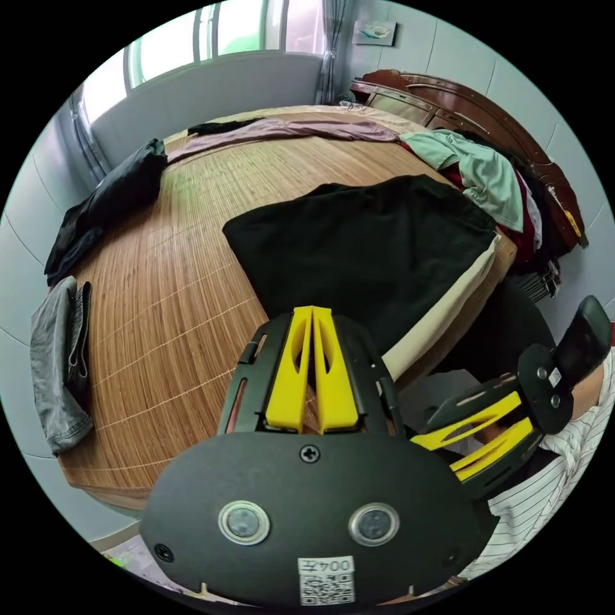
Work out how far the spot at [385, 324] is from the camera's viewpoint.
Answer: 19 centimeters, roughly.
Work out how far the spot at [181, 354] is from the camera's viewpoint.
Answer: 18 centimeters, roughly.
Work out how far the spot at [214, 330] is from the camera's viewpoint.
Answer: 19 centimeters, roughly.
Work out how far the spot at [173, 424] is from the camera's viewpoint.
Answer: 14 centimeters, roughly.
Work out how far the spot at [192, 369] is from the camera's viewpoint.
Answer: 17 centimeters, roughly.
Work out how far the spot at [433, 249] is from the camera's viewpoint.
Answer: 24 centimeters, roughly.
